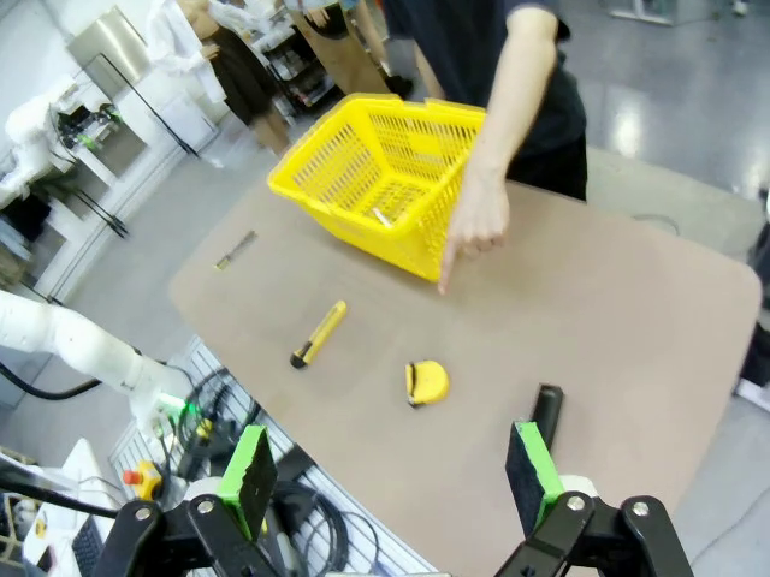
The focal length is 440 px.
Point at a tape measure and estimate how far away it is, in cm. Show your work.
Position in the image: (426, 382)
Edge pixels: (425, 360), (429, 404)
Size in pixels = √((429 − 425)² + (404 − 360)²) = 44 px
True size ≈ 6.3 cm
Depth = focal length × true size / size in pixels = 440 × 6.3 / 44 = 63.0 cm
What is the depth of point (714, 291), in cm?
50.5
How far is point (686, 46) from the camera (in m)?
2.021
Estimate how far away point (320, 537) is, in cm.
71.0
